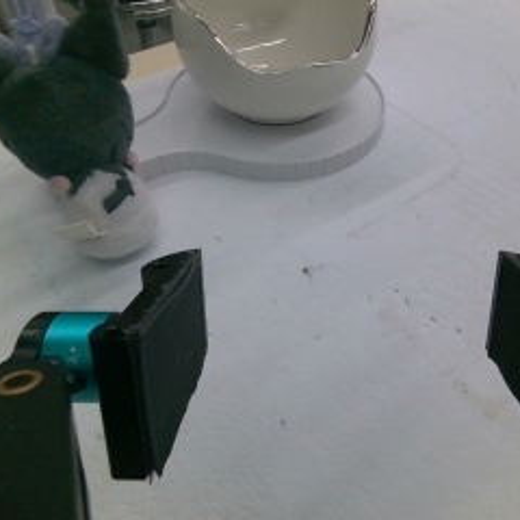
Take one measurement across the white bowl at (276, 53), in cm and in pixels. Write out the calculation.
Real size ≈ 11.7 cm
Edge pixels: (183, 61), (367, 61)
Apparent size = 367 - 183 = 184 px
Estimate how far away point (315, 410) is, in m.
0.216
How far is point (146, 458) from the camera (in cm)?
7.3
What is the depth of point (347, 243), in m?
0.282
